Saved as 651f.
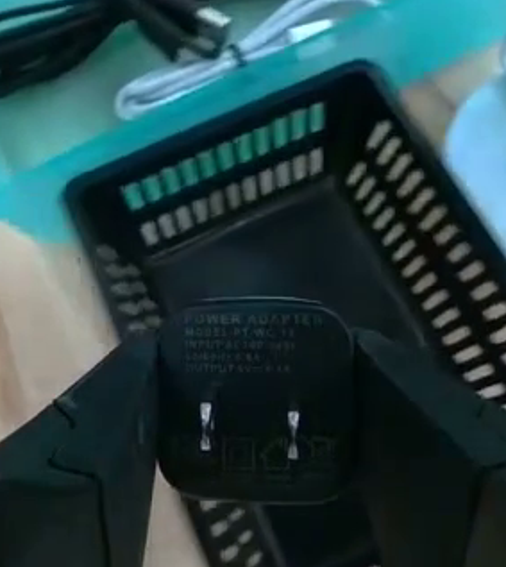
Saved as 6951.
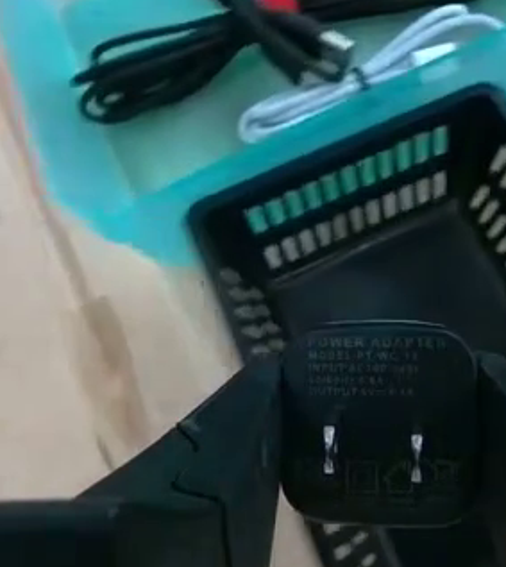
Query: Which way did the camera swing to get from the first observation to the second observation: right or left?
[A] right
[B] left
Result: B
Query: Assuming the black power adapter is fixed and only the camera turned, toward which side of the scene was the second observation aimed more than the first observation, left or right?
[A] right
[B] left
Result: B
